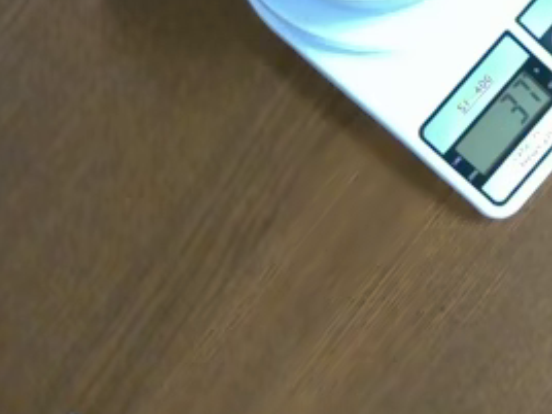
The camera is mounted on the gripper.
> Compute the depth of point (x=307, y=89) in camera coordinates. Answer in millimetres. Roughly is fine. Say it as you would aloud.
Three hundred fifty-seven millimetres.
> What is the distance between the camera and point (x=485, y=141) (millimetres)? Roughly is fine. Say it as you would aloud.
Three hundred fifteen millimetres.
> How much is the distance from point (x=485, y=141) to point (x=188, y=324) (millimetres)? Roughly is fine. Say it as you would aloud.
One hundred seventy-eight millimetres.
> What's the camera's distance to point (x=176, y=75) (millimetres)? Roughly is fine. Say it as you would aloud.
Three hundred seventy-five millimetres.
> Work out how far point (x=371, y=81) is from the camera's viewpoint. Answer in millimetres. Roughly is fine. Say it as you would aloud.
Three hundred twenty-six millimetres.
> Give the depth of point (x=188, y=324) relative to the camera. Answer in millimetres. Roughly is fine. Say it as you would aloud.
Three hundred sixty-one millimetres.
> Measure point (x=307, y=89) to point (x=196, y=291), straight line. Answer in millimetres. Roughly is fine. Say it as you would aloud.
One hundred nineteen millimetres.
